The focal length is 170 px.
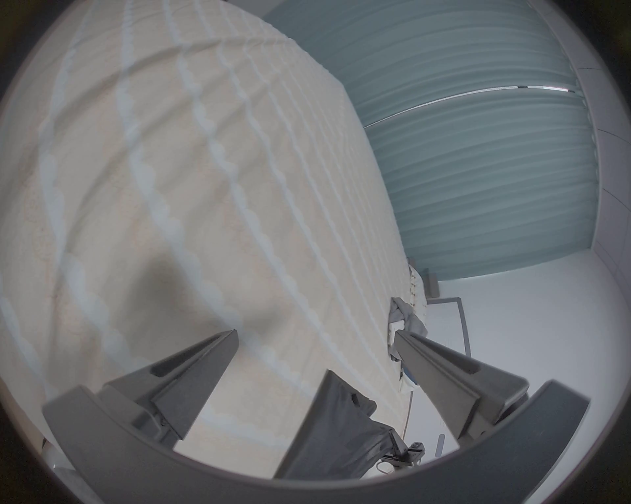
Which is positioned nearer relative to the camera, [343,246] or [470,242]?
[343,246]

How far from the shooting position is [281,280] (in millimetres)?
188

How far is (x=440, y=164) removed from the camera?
3.427ft

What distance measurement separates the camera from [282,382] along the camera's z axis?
0.521ft

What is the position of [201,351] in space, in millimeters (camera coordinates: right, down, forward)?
(-52, 46, 63)

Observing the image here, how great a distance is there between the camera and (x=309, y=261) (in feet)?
0.771

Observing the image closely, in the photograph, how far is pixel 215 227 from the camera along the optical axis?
13.2 centimetres

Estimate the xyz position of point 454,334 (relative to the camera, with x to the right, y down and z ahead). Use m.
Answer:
(1.130, 0.669, 1.058)

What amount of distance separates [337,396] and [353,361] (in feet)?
0.335

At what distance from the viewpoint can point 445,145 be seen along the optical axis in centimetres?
94.8

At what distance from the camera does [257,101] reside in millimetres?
187

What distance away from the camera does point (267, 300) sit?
6.61 inches

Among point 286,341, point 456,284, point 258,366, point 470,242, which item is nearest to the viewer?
point 258,366

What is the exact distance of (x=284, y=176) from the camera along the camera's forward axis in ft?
0.715

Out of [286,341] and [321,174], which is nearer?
[286,341]

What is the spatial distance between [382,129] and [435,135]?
40.9 cm

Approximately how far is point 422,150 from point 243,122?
55.41 inches

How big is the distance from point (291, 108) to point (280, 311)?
0.337 meters

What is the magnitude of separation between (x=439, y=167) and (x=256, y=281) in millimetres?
1529

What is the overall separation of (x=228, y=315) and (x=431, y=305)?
70.08 inches

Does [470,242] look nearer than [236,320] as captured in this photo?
No

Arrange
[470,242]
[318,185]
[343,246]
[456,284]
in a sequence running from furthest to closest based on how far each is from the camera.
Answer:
[456,284] → [470,242] → [343,246] → [318,185]

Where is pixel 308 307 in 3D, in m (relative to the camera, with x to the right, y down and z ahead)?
(-0.008, 0.073, 0.219)
